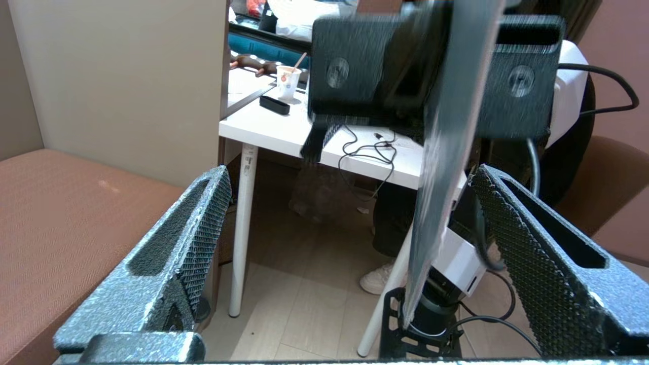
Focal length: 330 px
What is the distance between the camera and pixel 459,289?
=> Roughly 20.7 in
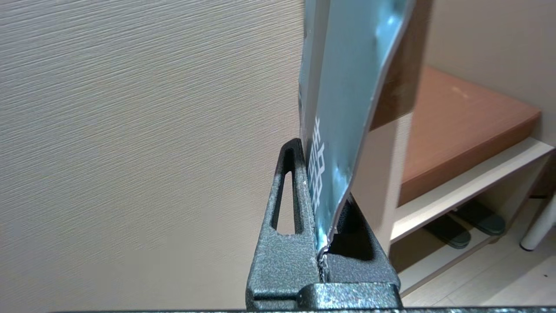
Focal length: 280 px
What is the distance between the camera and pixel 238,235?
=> Roughly 9.1 in
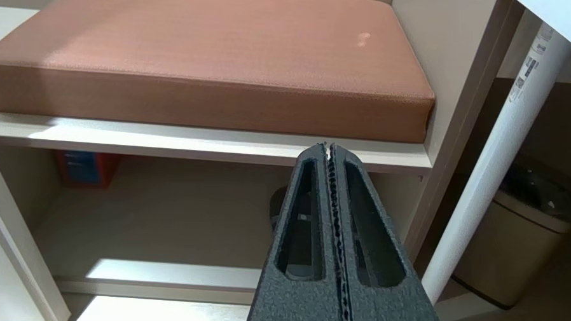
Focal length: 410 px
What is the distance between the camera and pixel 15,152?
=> Roughly 32.3 in
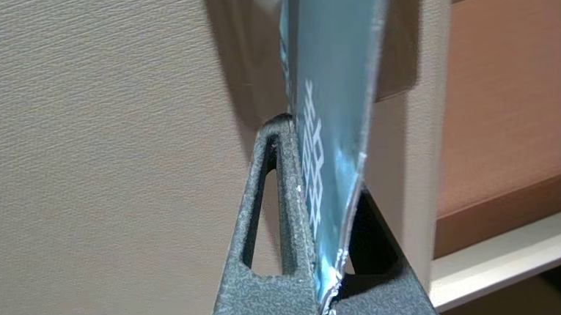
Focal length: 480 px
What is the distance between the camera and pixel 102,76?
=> Roughly 7.0 in
